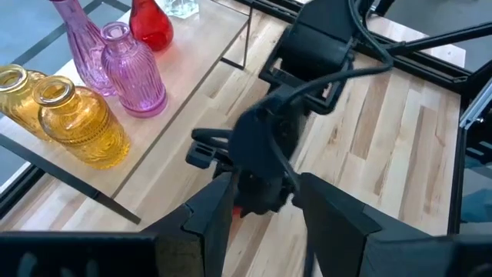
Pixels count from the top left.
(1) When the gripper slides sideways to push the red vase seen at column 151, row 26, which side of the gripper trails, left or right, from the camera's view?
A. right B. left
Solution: A. right
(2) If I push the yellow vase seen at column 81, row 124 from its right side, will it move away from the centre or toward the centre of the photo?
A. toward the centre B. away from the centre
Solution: B. away from the centre
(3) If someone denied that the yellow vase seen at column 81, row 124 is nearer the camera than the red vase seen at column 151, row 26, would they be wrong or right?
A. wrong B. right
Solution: A. wrong
